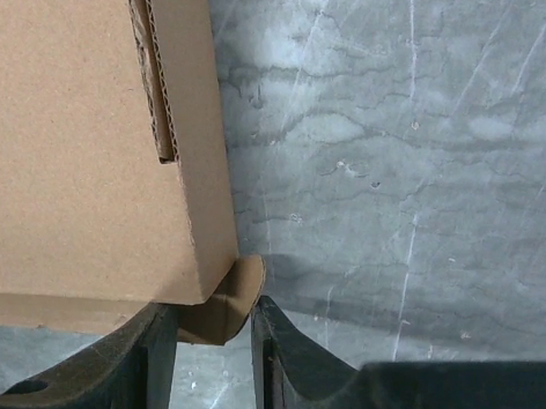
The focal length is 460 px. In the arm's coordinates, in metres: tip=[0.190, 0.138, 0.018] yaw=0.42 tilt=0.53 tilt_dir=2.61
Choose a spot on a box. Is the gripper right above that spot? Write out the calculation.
Box: at (42, 181)
Where the gripper would land: (222, 299)
Gap right in the picture ≈ -0.043 m
Gap up in the picture ≈ 0.042 m
Picture right, in the arm's axes = (cos(yaw), sin(yaw)) = (cos(0.42), sin(0.42)) = (0.913, 0.408)
Picture up, in the arm's axes = (-sin(yaw), cos(yaw)) = (-0.408, 0.913)
Move = gap right × picture right + gap up × picture up = -0.043 × (0.913, 0.408) + 0.042 × (-0.408, 0.913) = (-0.056, 0.021) m
Target = tip + move = (0.190, 0.138) + (-0.056, 0.021) = (0.134, 0.159) m
Length of the move = √((-0.056)² + 0.021²) = 0.060 m
Lined up (within 0.02 m)? 0.060 ≥ 0.02, so no
